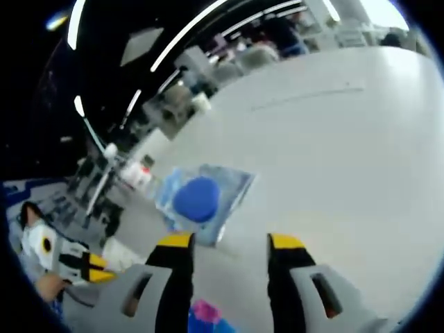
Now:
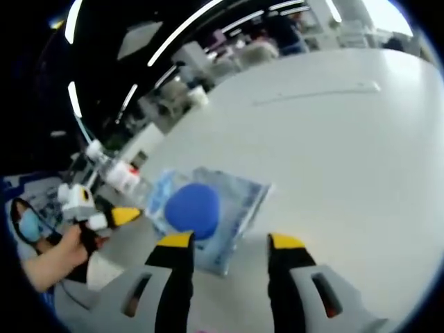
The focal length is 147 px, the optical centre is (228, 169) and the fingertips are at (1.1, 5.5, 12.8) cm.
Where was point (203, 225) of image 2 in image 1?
[205, 210]
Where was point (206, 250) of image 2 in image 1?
[206, 229]
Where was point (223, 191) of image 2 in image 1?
[222, 182]
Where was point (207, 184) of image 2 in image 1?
[210, 177]
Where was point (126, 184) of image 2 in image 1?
[140, 180]
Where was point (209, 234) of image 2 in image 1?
[209, 217]
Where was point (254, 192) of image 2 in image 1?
[244, 180]
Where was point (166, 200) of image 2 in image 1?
[175, 193]
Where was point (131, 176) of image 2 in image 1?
[144, 174]
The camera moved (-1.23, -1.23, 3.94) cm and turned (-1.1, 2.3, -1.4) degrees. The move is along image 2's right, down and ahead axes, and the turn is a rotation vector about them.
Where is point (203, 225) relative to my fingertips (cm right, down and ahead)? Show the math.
In image 1: (205, 210)
Lens distortion: too large to triangulate
Estimated depth ≈ 15.9 cm
Right of the camera ≈ -2.9 cm
Down from the camera ≈ 6.4 cm
From the fingertips = (right, down, depth) - fingertips = (-2.9, 6.4, 15.9) - (1.1, 5.5, 12.8) = (-4.0, 0.9, 3.1) cm
Between the fingers? no
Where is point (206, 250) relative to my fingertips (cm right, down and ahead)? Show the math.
In image 1: (206, 229)
Lens distortion: too large to triangulate
Estimated depth ≈ 13.7 cm
Right of the camera ≈ -2.4 cm
Down from the camera ≈ 8.6 cm
From the fingertips = (right, down, depth) - fingertips = (-2.4, 8.6, 13.7) - (1.1, 5.5, 12.8) = (-3.5, 3.1, 0.9) cm
Between the fingers? no
